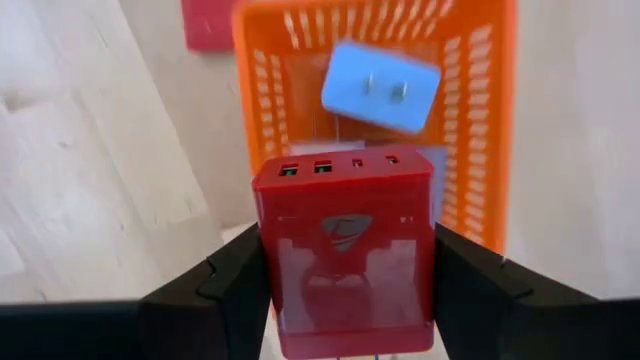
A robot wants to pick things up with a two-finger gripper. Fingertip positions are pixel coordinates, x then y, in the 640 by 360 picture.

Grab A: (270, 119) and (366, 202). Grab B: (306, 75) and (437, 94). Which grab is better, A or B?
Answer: B

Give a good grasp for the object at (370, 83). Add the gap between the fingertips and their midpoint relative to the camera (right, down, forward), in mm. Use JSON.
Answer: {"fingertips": [[356, 139], [387, 39]], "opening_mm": 50, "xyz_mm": [26, -43, 160]}

